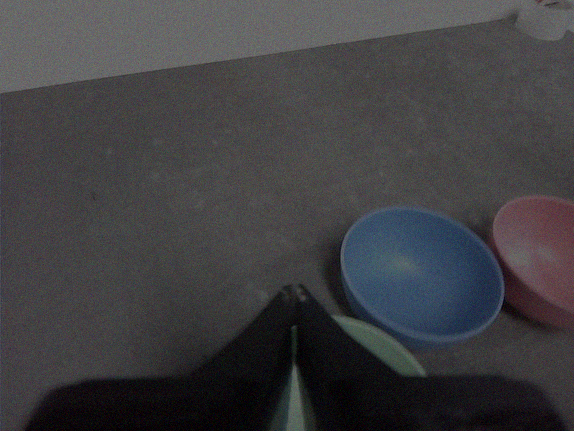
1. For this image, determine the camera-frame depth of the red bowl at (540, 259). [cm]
Around 48.1 centimeters.
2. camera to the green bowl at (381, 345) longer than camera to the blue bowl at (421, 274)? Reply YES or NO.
NO.
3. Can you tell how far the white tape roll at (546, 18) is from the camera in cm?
Around 92.6 centimeters.
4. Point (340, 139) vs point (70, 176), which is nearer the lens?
Point (70, 176).
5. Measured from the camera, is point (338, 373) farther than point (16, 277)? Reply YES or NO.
NO.
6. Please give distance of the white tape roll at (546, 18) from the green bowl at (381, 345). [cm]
Around 95.8 centimeters.
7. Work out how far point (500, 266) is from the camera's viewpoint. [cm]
Around 39.8 centimeters.
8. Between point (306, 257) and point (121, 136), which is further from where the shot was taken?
Point (121, 136).
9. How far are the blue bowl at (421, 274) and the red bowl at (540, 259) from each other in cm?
Around 15.4 centimeters.
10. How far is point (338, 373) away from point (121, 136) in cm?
Around 60.8 centimeters.
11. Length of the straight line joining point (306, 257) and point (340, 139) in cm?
Around 23.7 centimeters.
